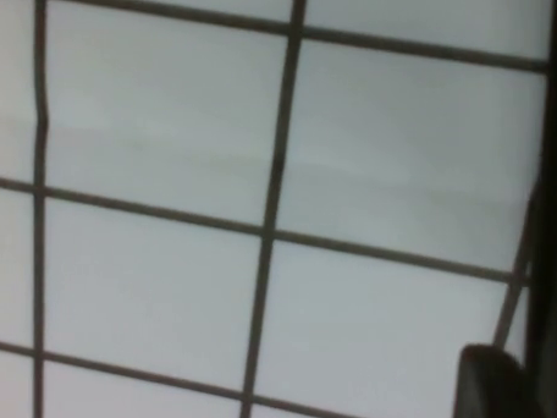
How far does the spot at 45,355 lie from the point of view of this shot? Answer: 8.9 inches
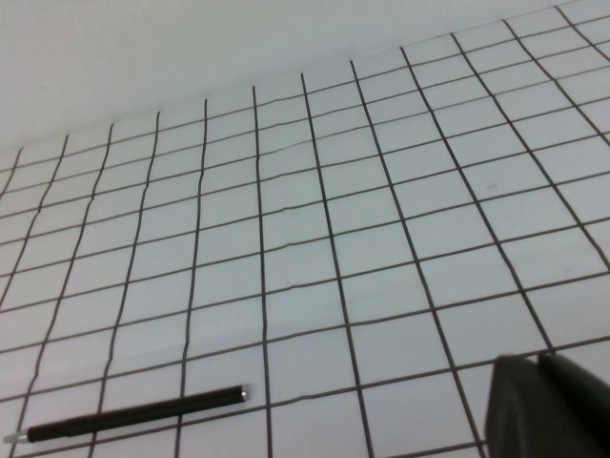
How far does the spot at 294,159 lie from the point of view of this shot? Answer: 19.3 inches
